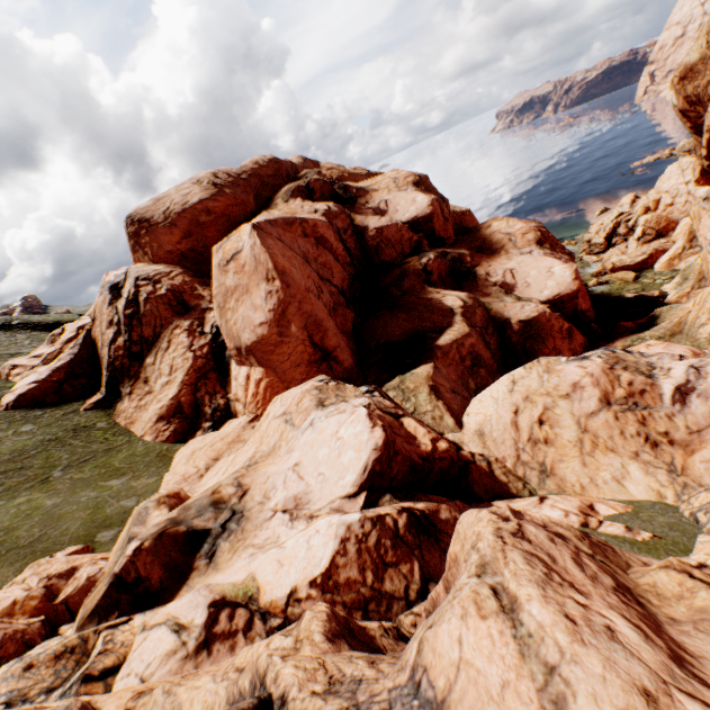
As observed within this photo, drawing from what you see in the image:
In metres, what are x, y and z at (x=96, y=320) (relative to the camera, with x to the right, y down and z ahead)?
(-24.84, -3.37, 34.53)

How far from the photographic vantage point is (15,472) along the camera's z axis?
23429 mm

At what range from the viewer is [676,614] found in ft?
10.7

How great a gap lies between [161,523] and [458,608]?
1243 centimetres

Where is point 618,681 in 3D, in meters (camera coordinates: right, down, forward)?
(1.62, 2.00, 2.21)

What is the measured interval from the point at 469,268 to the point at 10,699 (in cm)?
3639

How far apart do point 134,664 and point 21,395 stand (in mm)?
34331

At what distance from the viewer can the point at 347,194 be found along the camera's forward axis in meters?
40.5

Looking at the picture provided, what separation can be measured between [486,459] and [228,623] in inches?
441

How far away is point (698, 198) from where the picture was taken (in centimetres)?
4211

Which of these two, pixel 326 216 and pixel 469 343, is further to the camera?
pixel 326 216

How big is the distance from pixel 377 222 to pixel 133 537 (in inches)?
1228

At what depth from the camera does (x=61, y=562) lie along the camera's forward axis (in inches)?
596

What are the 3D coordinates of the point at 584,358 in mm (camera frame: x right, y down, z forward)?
(10196, 138, 16008)

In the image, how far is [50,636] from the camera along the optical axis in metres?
11.0

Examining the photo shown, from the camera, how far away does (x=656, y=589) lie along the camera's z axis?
363cm

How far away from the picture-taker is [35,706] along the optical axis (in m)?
4.23

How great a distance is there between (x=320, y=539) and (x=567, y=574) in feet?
23.8

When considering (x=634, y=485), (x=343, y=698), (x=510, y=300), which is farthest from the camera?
(x=510, y=300)

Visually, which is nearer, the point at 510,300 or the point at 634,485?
the point at 634,485

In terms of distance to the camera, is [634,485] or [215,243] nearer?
[634,485]

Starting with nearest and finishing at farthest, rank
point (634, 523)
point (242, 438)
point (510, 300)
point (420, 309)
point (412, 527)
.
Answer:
point (412, 527) → point (634, 523) → point (242, 438) → point (420, 309) → point (510, 300)

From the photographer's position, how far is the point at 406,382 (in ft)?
66.3
